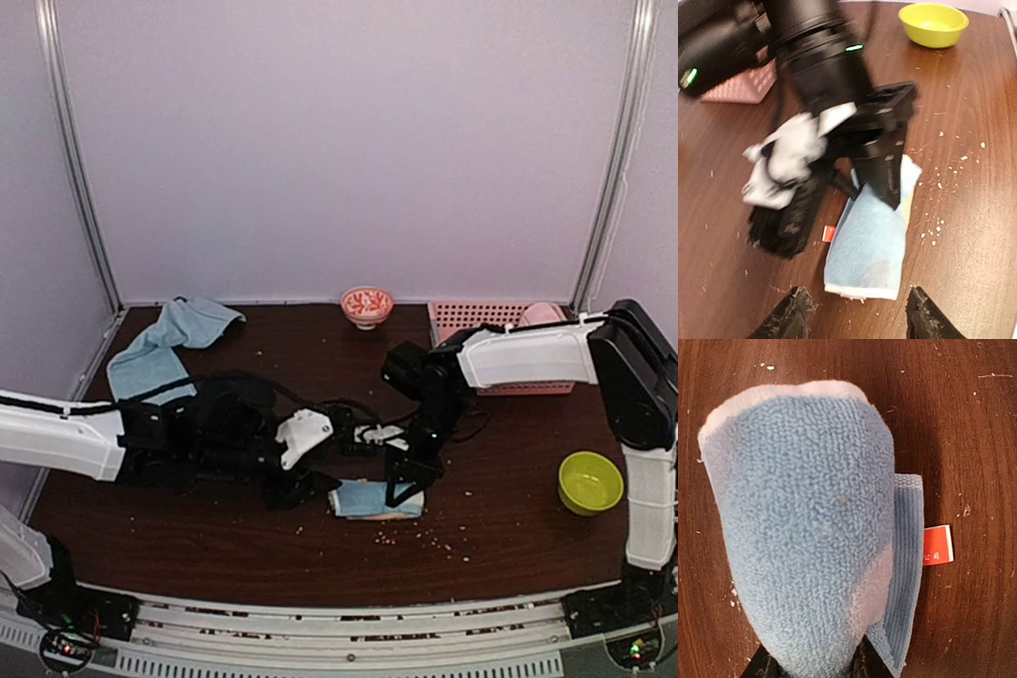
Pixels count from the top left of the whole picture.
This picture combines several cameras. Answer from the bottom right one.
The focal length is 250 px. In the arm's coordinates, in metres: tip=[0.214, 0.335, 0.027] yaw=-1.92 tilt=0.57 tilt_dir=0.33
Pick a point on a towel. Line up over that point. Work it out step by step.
Towel: at (809, 537)
Going straight down, the gripper lands at: (832, 621)
Gap right in the image ≈ 0.012 m (measured in the arm's xy plane; from this camera angle, the point appears left of the landing spot)
Gap up in the image ≈ 0.047 m
Image right, in the arm's axes = (cos(yaw), sin(yaw)) = (cos(-1.92), sin(-1.92)) = (-0.342, -0.940)
Image up, in the arm's axes = (-sin(yaw), cos(yaw)) = (0.940, -0.342)
Move = gap right × image right + gap up × image up = 0.012 × (-0.342, -0.940) + 0.047 × (0.940, -0.342) = (0.040, -0.027) m
Target = tip + move = (0.214, 0.335) + (0.040, -0.027) = (0.254, 0.308) m
Length of the move = √(0.040² + (-0.027)²) = 0.048 m
Lined up to begin with (within 0.02 m)? 0.048 ≥ 0.02, so no
